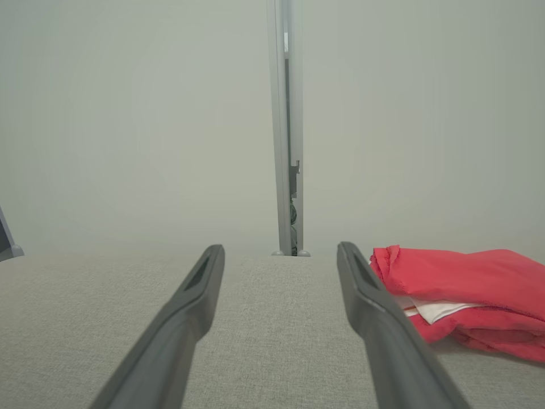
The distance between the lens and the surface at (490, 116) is 62.9 cm.
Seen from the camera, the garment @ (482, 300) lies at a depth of 25.8 cm.
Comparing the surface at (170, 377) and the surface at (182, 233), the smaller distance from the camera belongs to the surface at (170, 377).
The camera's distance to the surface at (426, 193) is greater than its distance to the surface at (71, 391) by 44.4 cm.
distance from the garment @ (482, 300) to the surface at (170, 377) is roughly 30.4 cm
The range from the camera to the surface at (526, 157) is 63.1 cm.
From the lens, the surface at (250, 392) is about 23.4 cm away.
